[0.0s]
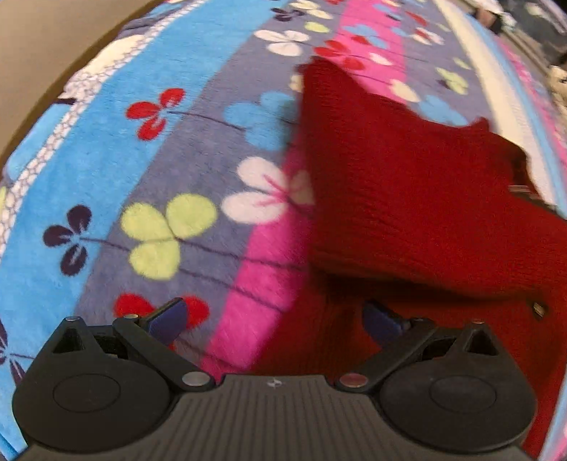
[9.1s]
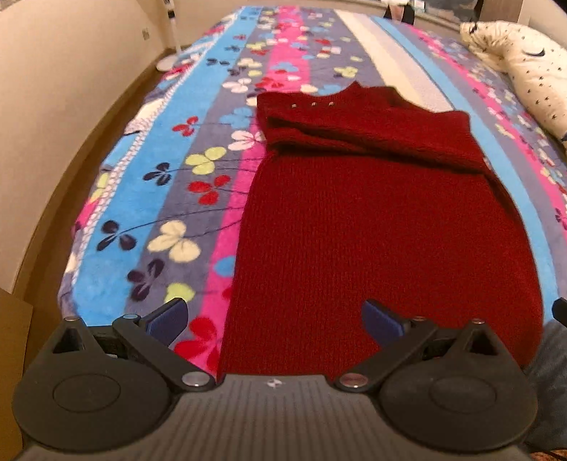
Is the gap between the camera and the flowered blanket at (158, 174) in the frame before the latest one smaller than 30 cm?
yes
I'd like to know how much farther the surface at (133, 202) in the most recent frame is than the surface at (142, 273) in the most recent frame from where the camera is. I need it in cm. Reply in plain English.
Depth difference is 5.9 cm.
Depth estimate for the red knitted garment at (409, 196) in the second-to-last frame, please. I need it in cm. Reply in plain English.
That's 18.1 cm.
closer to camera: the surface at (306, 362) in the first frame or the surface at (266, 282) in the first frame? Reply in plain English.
It's the surface at (306, 362) in the first frame.
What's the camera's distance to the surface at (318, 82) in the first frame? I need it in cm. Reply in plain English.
19.6 cm or so.
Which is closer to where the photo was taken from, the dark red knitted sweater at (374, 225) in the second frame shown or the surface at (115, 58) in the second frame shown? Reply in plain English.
The dark red knitted sweater at (374, 225) in the second frame shown is in front.
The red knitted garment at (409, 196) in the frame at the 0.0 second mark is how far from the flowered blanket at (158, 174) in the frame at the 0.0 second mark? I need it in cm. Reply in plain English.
Straight line: 18.9 cm.
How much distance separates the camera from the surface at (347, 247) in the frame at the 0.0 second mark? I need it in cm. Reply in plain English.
It's roughly 15.7 cm from the lens.
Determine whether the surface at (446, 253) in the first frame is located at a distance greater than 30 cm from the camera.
no
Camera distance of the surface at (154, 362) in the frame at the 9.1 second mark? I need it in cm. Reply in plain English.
About 6.3 cm.
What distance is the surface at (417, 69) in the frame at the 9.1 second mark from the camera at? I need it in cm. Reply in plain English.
Looks like 71.8 cm.
